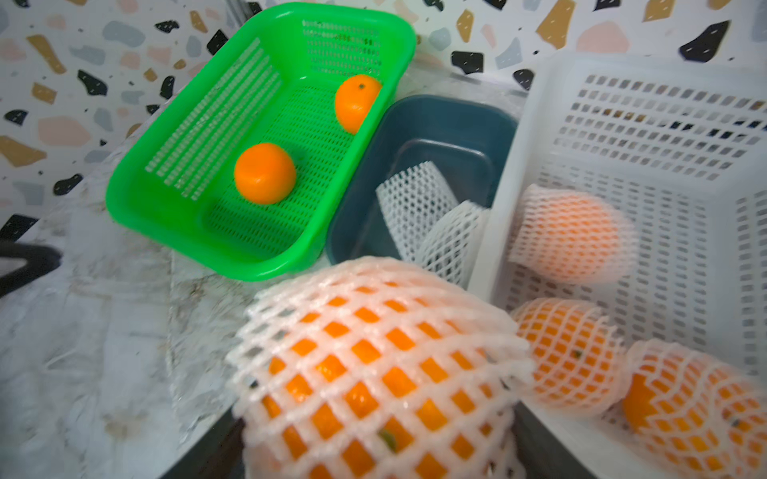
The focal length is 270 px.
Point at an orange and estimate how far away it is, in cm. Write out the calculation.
Pixel: (265, 170)
Opposite edges: (243, 196), (286, 152)
Size in the image = √((286 - 243)² + (196 - 152)²) = 62 px
Actual size ≈ 7.4 cm
Depth = focal length × actual size / size in the image = 270 × 7.4 / 62 = 32.2 cm
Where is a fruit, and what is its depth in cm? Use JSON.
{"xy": [576, 350], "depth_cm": 19.8}
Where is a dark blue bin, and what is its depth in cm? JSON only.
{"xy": [454, 133], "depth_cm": 35.9}
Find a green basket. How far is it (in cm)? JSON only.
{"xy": [259, 95], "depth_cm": 42.7}
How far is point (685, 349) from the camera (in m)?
0.19
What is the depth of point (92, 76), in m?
0.47
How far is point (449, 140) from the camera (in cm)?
36.8
